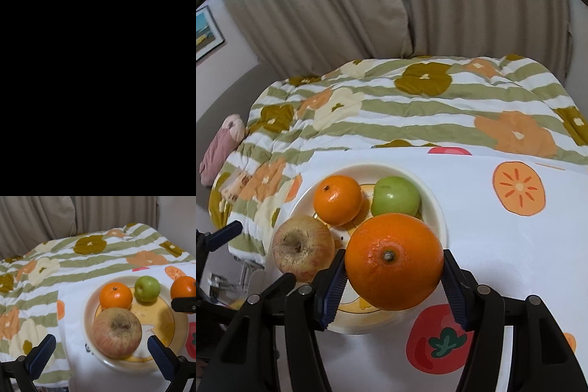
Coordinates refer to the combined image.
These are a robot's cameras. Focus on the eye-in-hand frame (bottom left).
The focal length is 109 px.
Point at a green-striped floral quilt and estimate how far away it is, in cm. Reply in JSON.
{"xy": [41, 275], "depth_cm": 62.2}
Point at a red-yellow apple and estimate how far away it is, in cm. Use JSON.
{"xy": [117, 332], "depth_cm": 12.5}
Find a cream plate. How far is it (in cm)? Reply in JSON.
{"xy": [88, 305], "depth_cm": 20.0}
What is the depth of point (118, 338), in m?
0.121
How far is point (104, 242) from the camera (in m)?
0.712
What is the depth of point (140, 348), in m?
0.167
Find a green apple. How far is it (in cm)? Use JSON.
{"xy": [147, 288], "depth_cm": 18.8}
